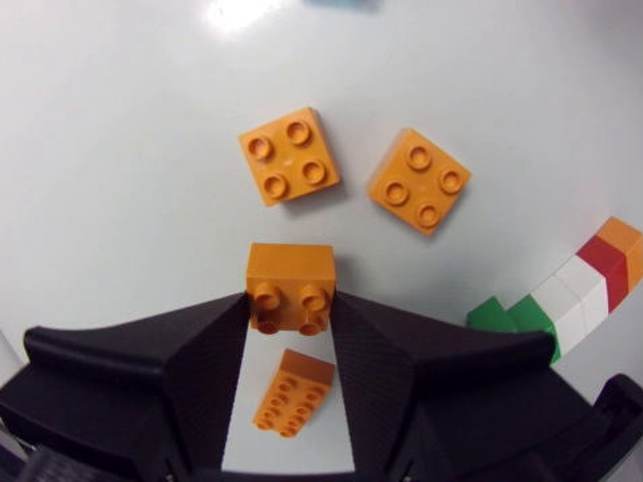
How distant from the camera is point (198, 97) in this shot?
123mm

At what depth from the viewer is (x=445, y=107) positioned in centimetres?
11.6

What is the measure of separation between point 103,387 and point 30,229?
24.9 cm

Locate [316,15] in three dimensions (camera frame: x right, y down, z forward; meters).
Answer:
(0.001, -0.097, 0.106)

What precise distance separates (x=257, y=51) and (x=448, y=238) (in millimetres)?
123

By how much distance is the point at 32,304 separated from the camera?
0.203 metres

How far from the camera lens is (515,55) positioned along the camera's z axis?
0.333ft

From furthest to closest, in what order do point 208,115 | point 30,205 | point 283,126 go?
point 30,205, point 208,115, point 283,126

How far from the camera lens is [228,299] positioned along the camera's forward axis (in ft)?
0.309

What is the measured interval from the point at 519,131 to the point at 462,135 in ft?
0.104

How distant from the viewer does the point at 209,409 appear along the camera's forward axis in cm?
6.1

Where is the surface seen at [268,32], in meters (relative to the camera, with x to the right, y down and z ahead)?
(-0.021, -0.092, 0.110)

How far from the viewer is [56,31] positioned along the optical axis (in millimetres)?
107

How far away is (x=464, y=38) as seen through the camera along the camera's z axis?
10.3 cm

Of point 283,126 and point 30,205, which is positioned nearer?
point 283,126

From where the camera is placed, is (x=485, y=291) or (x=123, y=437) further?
(x=485, y=291)

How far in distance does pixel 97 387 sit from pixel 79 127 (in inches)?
6.88

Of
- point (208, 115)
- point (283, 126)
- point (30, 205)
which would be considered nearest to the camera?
point (283, 126)

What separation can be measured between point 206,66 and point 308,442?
0.867 feet

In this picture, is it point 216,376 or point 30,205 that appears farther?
point 30,205

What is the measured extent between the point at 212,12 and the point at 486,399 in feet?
0.550

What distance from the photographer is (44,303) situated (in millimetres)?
197

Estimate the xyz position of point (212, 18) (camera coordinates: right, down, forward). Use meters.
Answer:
(-0.049, -0.105, 0.108)
